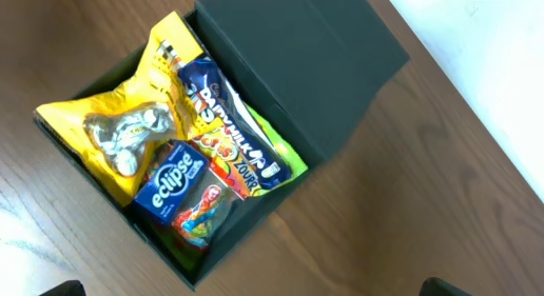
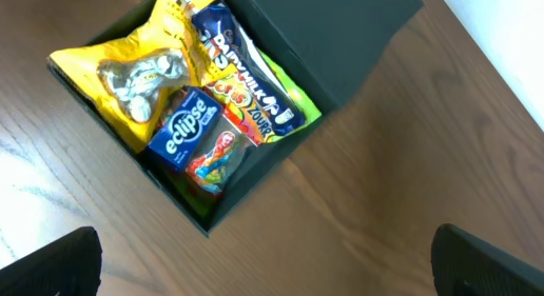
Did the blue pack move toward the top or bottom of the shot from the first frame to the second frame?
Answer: top
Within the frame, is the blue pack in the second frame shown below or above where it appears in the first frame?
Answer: above
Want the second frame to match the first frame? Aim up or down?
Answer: up
